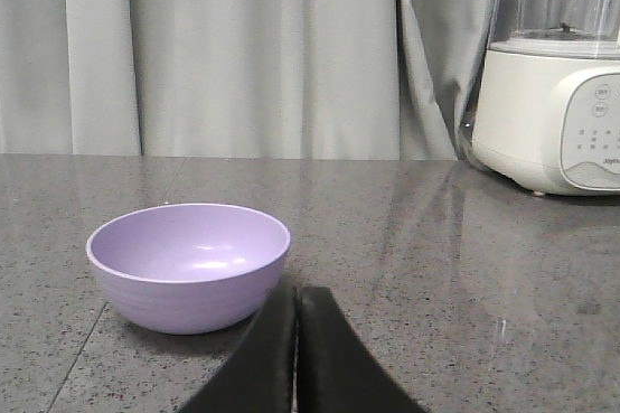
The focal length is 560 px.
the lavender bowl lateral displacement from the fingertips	84 millimeters to the left.
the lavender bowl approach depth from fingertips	277 millimeters.
